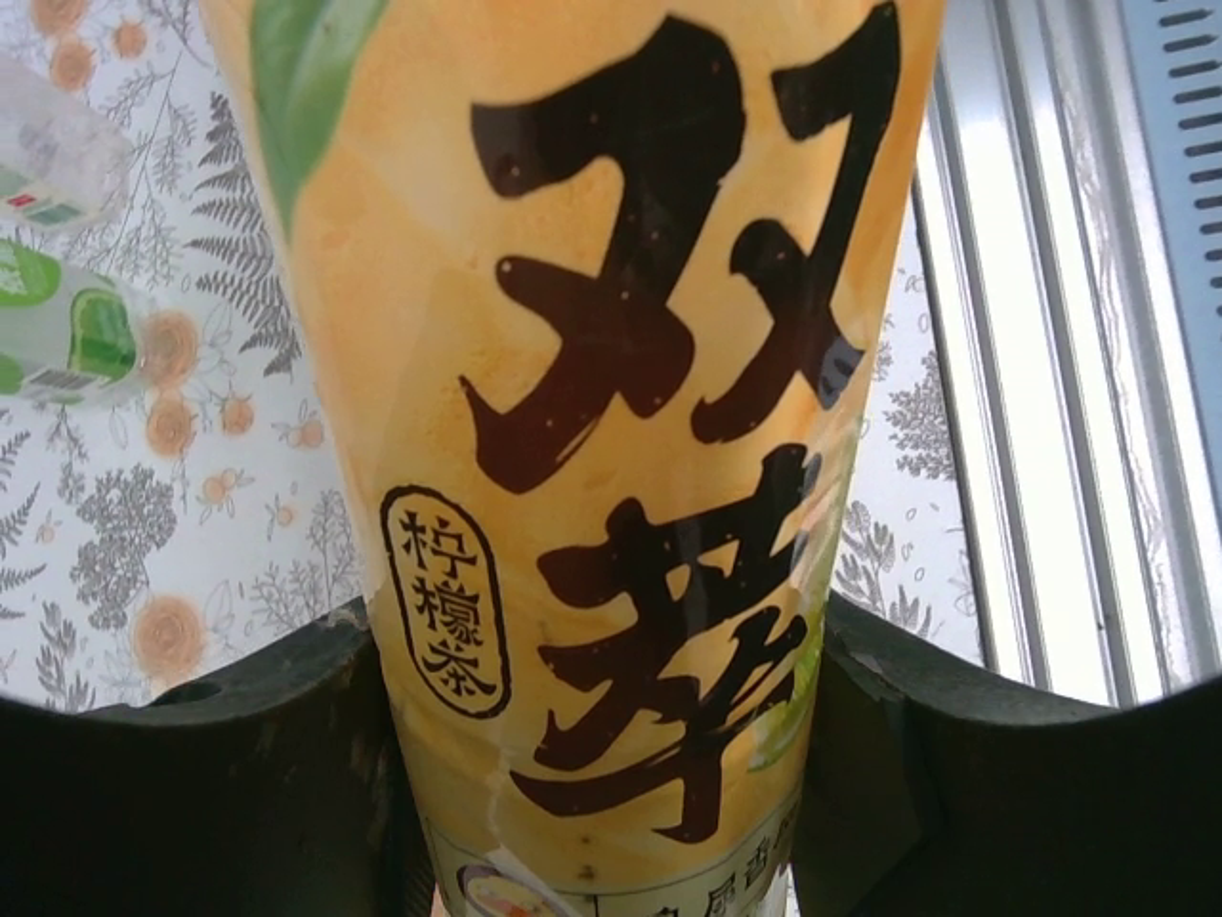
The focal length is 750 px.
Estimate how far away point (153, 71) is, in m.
0.40
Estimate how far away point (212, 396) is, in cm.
37.8
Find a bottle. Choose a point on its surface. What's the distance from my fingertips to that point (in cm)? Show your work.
Where the fingertips would meet: pixel (610, 554), depth ≈ 14.9 cm
Bottle: pixel (69, 319), depth ≈ 32.8 cm
Ahead = object depth - fingertip depth = 32.8 - 14.9 = 17.9 cm
Right of the fingertips ≈ -23.8 cm
Down from the fingertips ≈ -8.1 cm
Straight-line distance = √(ahead² + right² + down²) = √(17.9² + (-23.8)² + (-8.1)²) = 30.9 cm
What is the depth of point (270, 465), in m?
0.37
